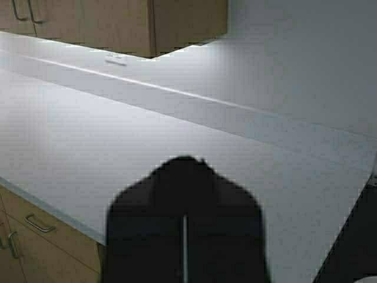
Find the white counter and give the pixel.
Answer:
(87, 147)

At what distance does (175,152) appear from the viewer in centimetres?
113.2
